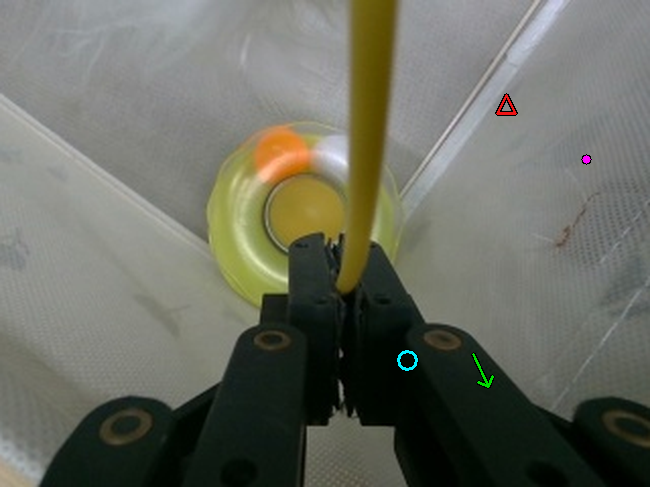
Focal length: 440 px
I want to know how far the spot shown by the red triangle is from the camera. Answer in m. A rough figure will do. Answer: 0.23 m.
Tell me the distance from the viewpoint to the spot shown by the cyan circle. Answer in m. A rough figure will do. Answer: 0.07 m.
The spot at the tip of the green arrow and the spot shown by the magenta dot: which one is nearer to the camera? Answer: The spot at the tip of the green arrow.
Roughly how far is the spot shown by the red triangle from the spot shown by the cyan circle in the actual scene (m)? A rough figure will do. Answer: 0.19 m.
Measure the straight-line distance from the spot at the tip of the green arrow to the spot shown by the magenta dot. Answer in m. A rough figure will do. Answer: 0.10 m.
